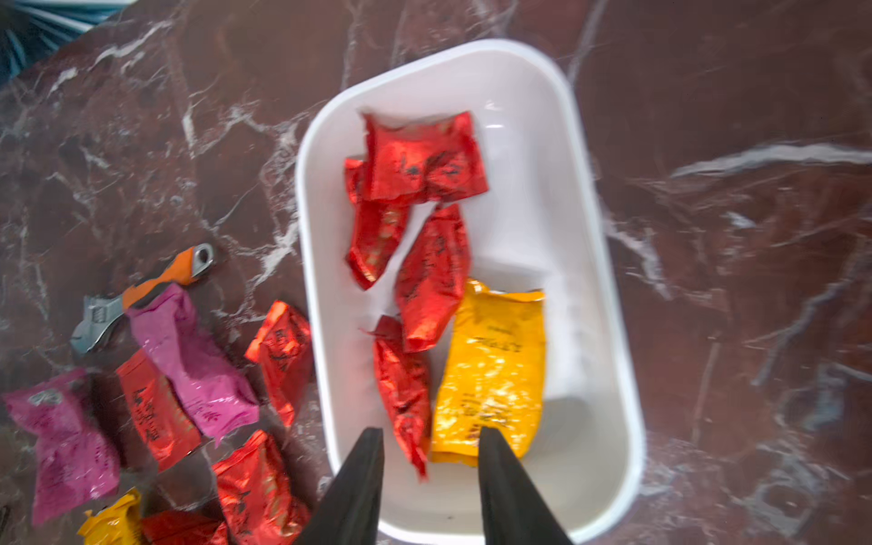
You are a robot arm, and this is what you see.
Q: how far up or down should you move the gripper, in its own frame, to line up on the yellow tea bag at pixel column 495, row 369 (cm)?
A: 4.4cm down
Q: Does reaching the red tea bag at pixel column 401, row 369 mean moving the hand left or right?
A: Left
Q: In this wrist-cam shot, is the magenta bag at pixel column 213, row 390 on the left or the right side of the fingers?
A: Left
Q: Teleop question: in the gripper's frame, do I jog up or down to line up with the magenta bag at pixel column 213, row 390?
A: Down
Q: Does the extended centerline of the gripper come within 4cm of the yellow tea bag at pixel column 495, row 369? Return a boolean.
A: False
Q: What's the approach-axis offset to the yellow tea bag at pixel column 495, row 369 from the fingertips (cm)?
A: 7.7cm
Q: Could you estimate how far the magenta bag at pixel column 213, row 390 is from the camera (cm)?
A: 24.4cm
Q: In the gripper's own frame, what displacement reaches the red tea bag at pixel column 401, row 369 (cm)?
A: 1.8cm left, 4.6cm down, 7.8cm forward
